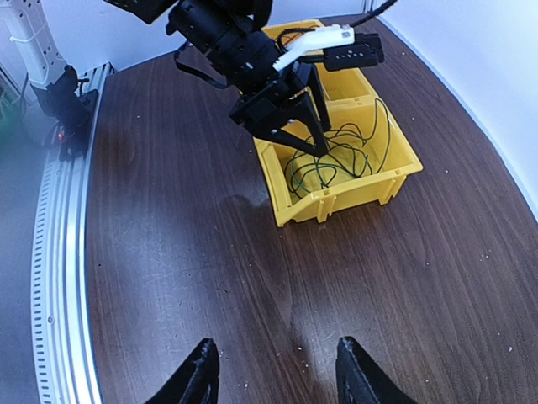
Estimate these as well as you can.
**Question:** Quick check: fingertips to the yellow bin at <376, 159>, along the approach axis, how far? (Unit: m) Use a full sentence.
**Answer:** Measured along the approach axis, the fingertips are short of the yellow bin at <376, 159> by 0.326 m.

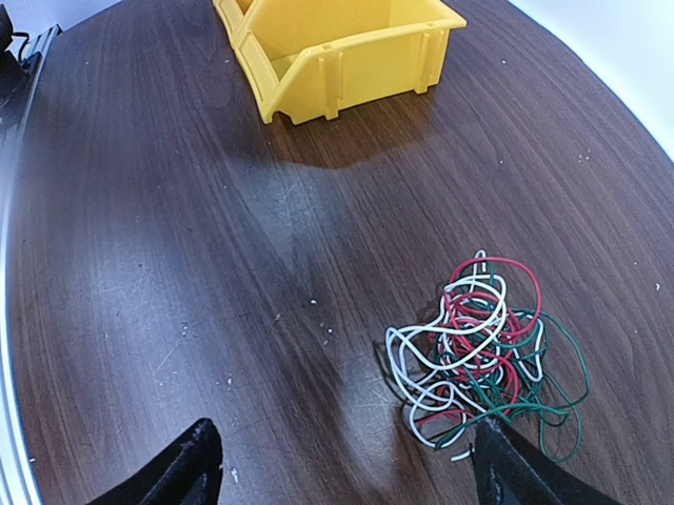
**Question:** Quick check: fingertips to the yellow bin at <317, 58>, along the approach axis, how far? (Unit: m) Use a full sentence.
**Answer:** Measured along the approach axis, the fingertips are short of the yellow bin at <317, 58> by 0.199 m.

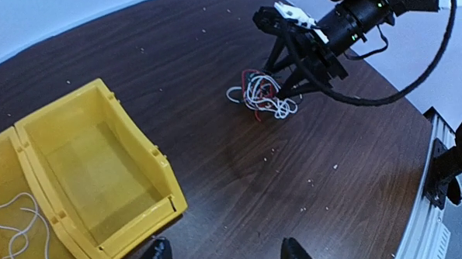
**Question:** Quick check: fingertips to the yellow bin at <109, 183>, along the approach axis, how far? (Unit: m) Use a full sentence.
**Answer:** Measured along the approach axis, the fingertips are short of the yellow bin at <109, 183> by 0.171 m.

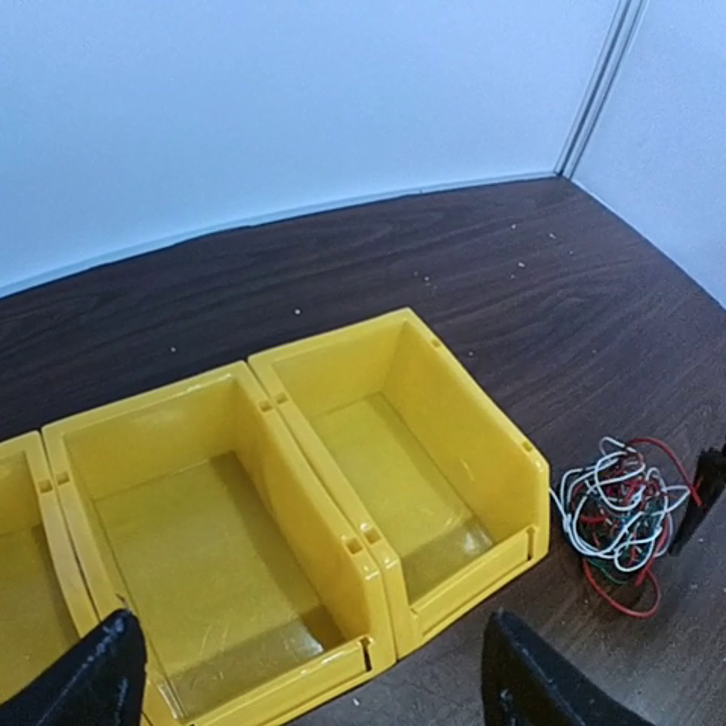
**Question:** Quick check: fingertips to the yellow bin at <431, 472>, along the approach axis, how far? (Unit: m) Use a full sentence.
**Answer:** Measured along the approach axis, the fingertips are short of the yellow bin at <431, 472> by 0.224 m.

